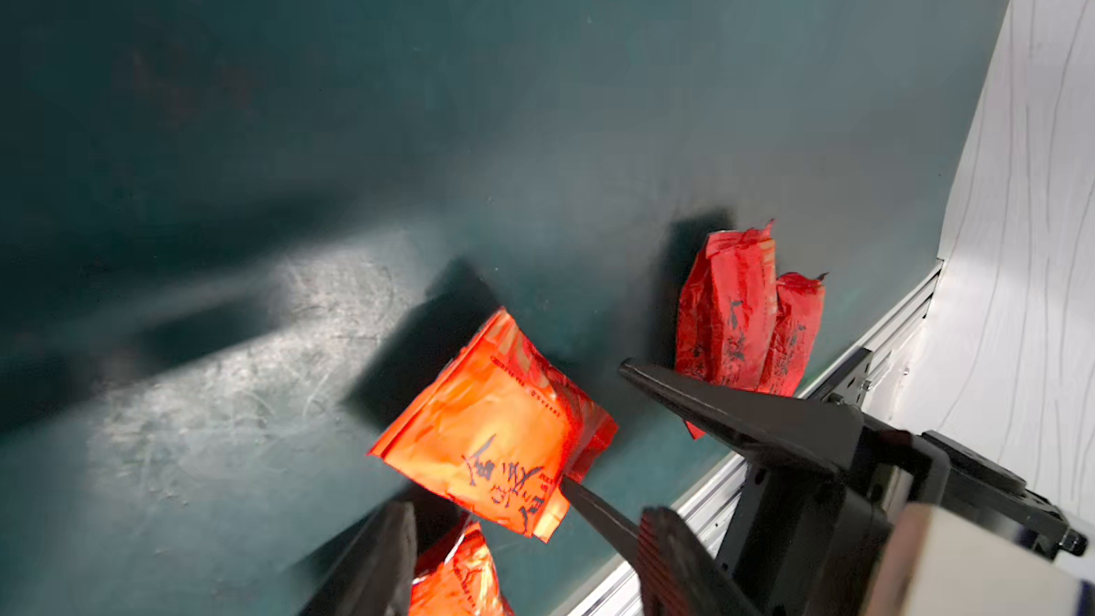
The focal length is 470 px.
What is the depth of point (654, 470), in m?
0.265
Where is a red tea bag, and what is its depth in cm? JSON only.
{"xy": [501, 429], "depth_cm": 14.6}
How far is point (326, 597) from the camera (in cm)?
6.9
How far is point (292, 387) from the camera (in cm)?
12.5
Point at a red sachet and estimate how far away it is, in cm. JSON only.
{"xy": [728, 295], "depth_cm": 21.5}
